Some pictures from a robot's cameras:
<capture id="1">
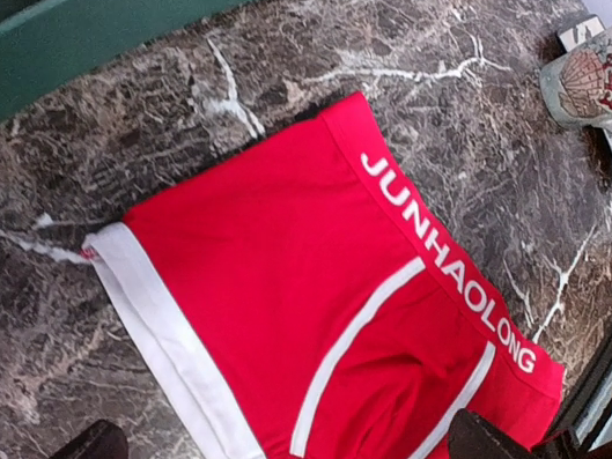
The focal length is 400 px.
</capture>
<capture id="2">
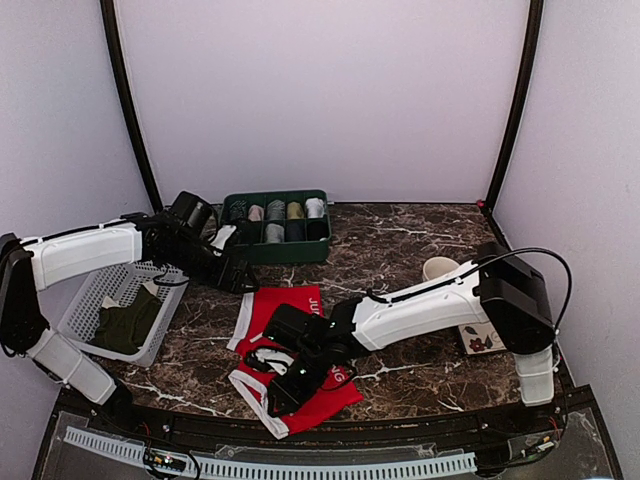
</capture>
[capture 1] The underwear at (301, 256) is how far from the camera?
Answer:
Around 21.6 centimeters.
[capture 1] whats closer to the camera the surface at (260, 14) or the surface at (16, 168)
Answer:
Closer: the surface at (16, 168)
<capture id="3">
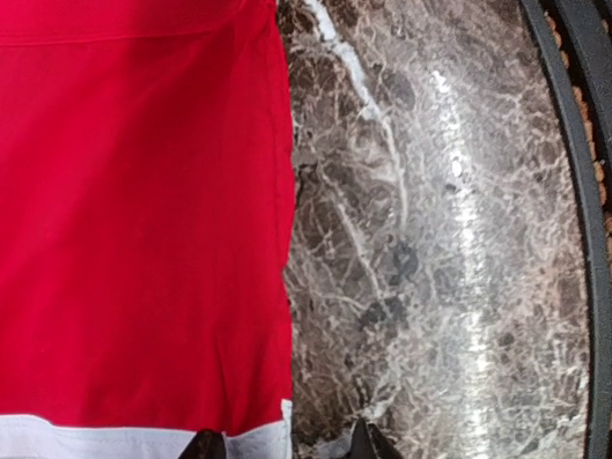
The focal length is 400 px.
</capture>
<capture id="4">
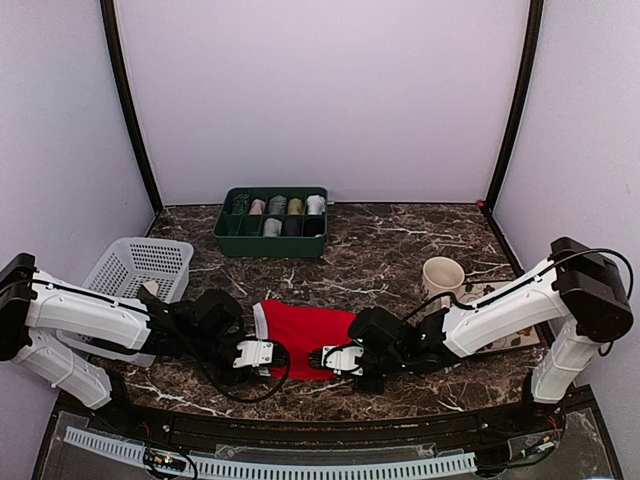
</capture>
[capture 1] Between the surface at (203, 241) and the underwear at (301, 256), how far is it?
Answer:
Roughly 5.4 centimeters in a straight line.
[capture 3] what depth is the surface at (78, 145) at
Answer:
It's 12.3 centimeters away.
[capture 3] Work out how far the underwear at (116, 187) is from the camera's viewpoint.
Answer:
Roughly 12.0 centimeters.
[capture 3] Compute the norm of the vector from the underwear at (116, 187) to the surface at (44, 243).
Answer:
It's about 3.4 centimeters.
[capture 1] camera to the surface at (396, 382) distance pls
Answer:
Looks like 22.8 centimeters.
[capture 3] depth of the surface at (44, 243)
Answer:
Approximately 11.7 centimeters.
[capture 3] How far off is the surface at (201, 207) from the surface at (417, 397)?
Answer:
About 8.6 centimeters, straight-line.
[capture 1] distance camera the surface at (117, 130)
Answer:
It's about 19.1 centimeters away.
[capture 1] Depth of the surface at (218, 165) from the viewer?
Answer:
It's 20.4 centimeters away.
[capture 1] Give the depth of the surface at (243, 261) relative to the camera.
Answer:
I'd say 20.2 centimeters.
